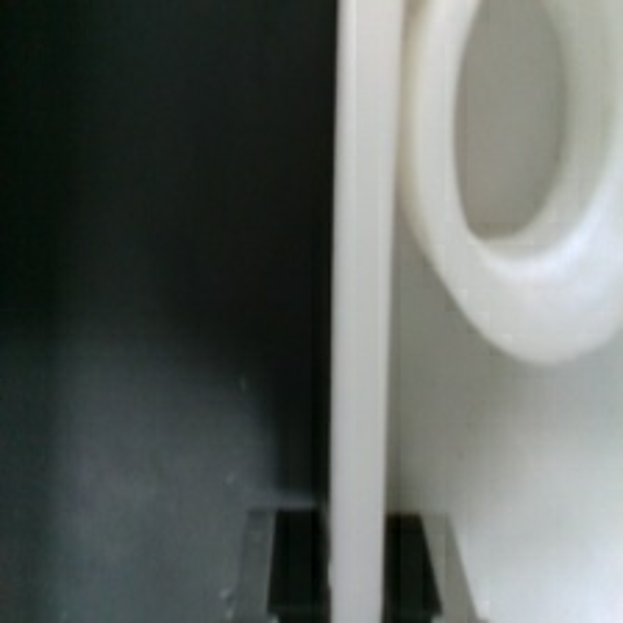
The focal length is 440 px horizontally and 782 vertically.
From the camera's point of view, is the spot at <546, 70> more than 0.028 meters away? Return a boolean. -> True
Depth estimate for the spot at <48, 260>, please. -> Around 0.090 meters
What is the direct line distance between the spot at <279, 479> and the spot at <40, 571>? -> Around 0.062 meters
